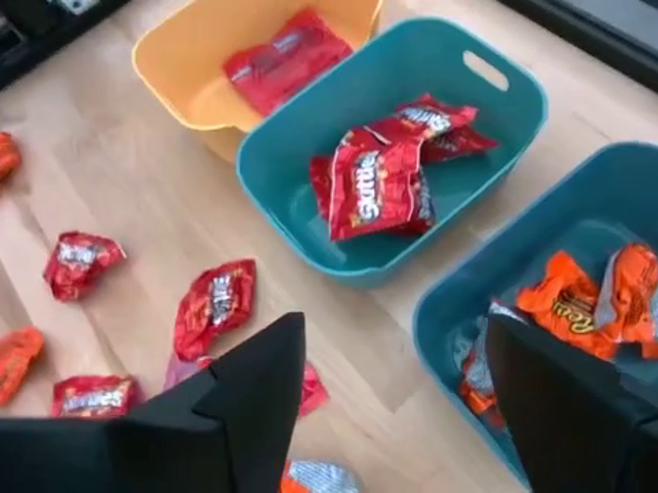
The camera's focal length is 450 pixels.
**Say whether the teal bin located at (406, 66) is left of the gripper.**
No.

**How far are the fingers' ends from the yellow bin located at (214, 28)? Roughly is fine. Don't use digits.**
Sixteen inches.

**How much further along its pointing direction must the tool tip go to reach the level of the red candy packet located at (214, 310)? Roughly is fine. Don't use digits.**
Eight inches.

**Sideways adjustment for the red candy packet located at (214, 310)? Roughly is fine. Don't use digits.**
Five inches left.

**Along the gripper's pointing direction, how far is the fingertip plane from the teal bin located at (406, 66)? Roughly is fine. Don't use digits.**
Twelve inches.

